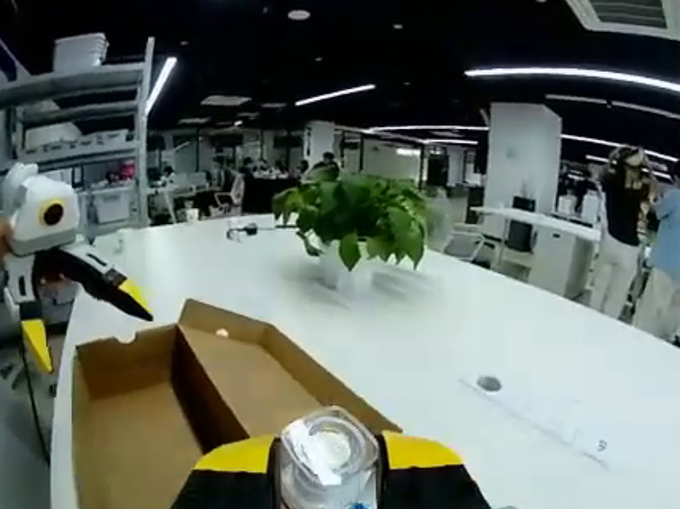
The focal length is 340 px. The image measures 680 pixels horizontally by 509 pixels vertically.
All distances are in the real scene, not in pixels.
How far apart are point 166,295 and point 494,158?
18.697 ft

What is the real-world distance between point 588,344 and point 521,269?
12.277ft

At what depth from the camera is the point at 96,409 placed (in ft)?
1.05

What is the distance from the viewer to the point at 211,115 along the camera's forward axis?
5762mm

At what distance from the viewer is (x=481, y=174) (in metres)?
5.59

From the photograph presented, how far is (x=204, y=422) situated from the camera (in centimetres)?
33.7

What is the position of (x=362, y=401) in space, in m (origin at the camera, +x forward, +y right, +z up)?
(0.357, 0.027, -0.167)

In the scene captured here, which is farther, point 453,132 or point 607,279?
point 453,132

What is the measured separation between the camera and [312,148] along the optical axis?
20.136 ft

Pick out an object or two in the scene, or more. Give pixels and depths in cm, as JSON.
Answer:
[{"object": "box", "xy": [175, 392], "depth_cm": 39.5}, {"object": "bottle", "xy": [327, 490], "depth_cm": 8.4}, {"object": "potted green plant", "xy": [359, 218], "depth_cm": 71.7}]

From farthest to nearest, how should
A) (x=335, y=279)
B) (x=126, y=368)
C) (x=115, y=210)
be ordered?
(x=115, y=210) → (x=335, y=279) → (x=126, y=368)

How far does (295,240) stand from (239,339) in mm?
834

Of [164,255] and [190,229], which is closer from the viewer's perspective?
[164,255]

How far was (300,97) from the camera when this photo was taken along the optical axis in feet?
18.80

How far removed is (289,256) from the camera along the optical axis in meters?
1.08

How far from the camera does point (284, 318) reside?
649mm

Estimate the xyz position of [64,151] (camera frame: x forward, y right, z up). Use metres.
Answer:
(2.094, -2.361, 0.981)

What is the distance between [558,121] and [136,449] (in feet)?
21.72
